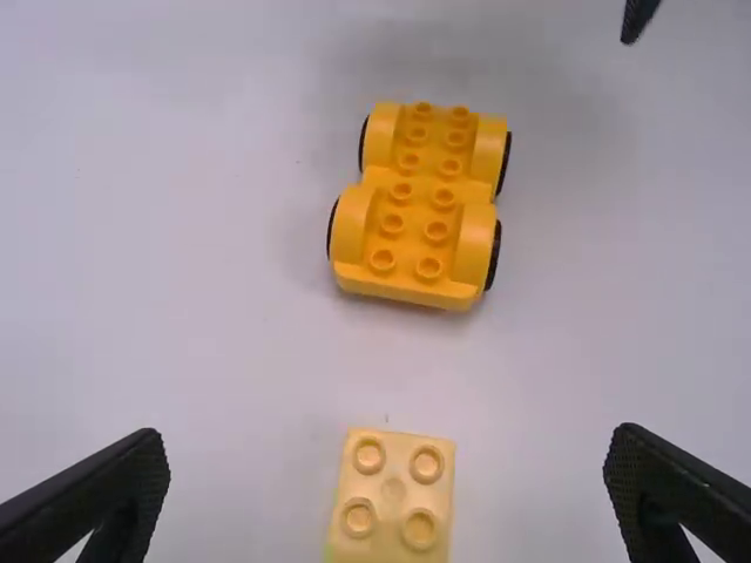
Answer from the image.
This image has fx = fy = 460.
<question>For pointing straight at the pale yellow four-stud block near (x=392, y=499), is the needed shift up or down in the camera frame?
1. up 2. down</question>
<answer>2. down</answer>
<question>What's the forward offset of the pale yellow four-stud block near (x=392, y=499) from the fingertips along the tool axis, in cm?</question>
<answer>1.5 centimeters</answer>
